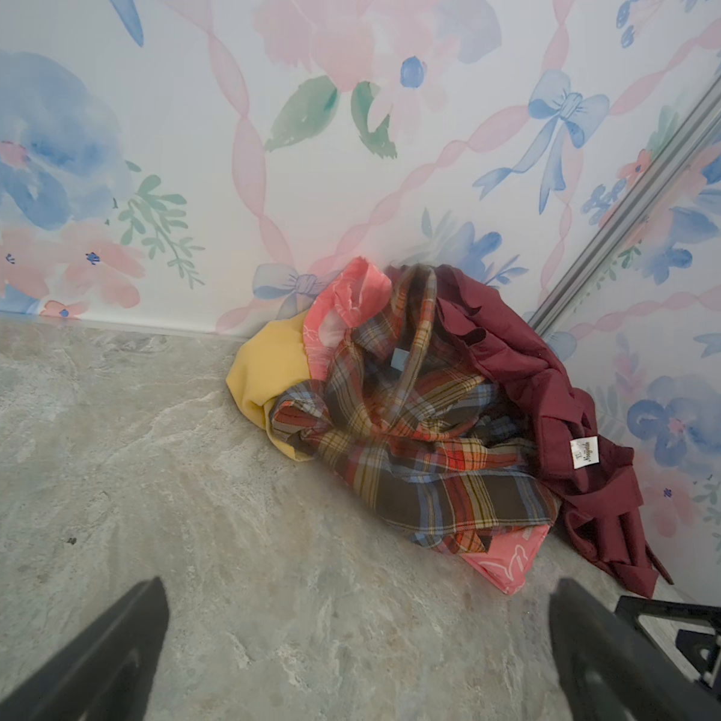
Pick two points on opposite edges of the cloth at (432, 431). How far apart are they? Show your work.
Physical span ≈ 25.3 cm
Edges: (342, 341), (526, 526)
Apparent span = √((526 - 342)² + (526 - 341)²) = 261 px
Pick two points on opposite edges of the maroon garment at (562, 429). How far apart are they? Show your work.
Physical span ≈ 41.9 cm
Edges: (473, 280), (655, 584)
Apparent span = √((655 - 473)² + (584 - 280)²) = 354 px
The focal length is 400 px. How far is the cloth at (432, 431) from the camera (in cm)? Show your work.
Depth = focal length · physical span / apparent span = 400 · 25.3 / 261 = 38.8 cm
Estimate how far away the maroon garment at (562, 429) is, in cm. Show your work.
Depth = focal length · physical span / apparent span = 400 · 41.9 / 354 = 47.3 cm
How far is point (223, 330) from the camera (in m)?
0.54
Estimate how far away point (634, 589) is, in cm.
49.8
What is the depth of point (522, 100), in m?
0.50
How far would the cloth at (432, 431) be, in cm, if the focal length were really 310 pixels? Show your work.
Depth = focal length · physical span / apparent span = 310 · 25.3 / 261 = 30.0 cm
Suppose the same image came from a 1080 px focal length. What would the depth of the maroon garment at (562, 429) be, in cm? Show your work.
Depth = focal length · physical span / apparent span = 1080 · 41.9 / 354 = 127.8 cm
